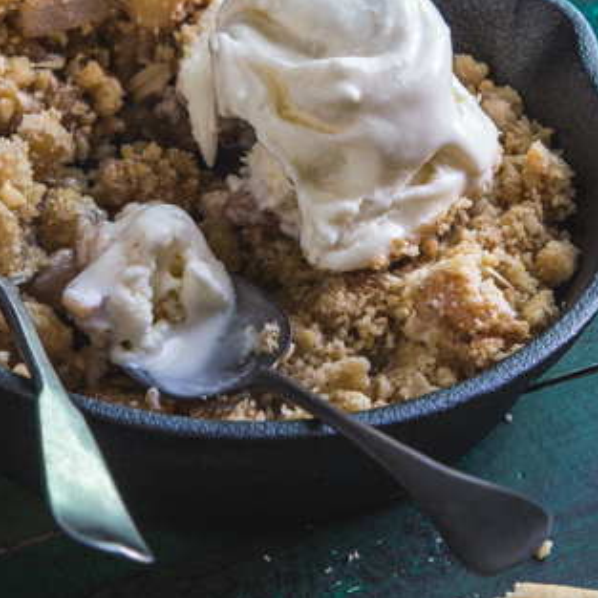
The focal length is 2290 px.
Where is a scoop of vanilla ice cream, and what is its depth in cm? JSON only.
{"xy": [339, 102], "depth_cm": 44.3}
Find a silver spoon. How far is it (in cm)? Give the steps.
Pixel: (428, 480)
Opposite edges: (214, 342), (535, 549)
Size in the image = sqrt((535 - 214)^2 + (549 - 342)^2) = 382 px
Actual size: about 6.5 cm
Distance = focal length * actual size / size in the image = 2290 * 6.5 / 382 = 39.0 cm
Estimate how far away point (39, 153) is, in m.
0.48
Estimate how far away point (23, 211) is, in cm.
46.2
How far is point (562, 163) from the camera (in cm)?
47.8
